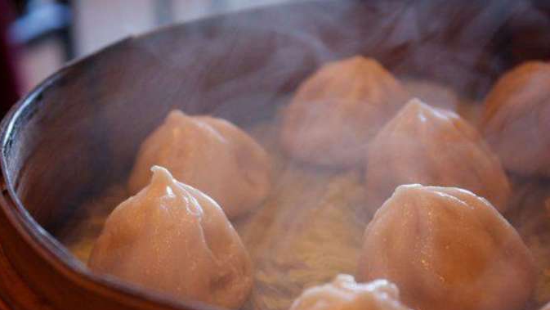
1. What's the depth of the steamed dumpling at [449, 258] in this frame in m? Format: JSON
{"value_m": 0.309}
